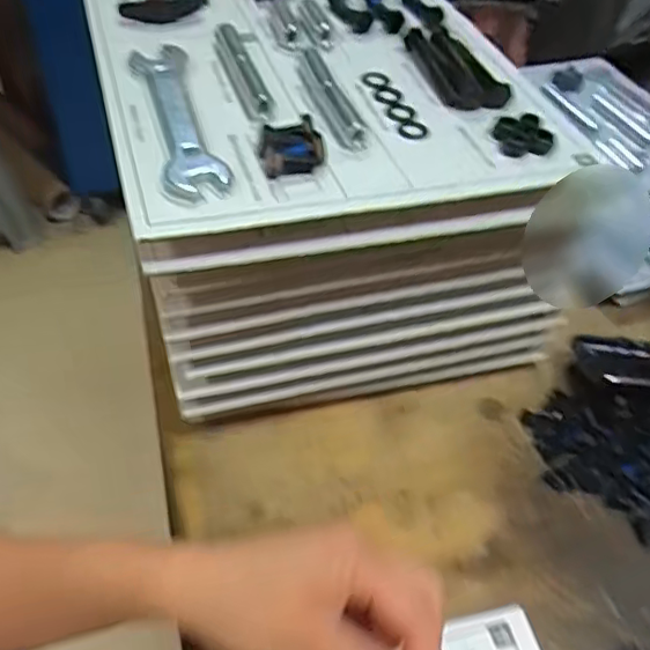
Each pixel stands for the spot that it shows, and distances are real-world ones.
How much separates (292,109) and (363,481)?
0.25 metres

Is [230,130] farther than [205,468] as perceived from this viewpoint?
No

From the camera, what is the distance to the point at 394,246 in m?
0.37

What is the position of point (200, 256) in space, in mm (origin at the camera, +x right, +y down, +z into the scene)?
(-62, -34, 331)

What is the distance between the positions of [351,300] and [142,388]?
52.81 inches

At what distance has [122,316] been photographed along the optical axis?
5.279 ft

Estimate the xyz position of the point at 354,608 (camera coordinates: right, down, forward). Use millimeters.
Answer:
(13, 125, 292)

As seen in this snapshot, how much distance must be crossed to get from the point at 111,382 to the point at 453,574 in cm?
139.4

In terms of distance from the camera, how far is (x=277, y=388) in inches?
17.05

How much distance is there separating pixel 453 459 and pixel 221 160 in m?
0.25

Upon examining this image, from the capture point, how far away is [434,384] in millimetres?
495

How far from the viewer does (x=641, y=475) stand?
1.477 ft

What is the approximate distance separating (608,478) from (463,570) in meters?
0.12

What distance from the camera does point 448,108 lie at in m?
0.42

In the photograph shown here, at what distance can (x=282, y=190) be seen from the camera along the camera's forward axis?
13.79 inches

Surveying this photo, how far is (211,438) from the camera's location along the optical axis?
45.8 centimetres

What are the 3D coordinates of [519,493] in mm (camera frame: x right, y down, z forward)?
(131, 113, 444)

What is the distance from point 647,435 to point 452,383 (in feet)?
0.45

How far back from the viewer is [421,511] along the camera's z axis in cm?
43.1

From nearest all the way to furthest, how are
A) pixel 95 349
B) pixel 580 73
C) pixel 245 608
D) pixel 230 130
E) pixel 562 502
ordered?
pixel 245 608 → pixel 230 130 → pixel 562 502 → pixel 580 73 → pixel 95 349

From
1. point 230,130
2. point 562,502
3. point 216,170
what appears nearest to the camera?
point 216,170
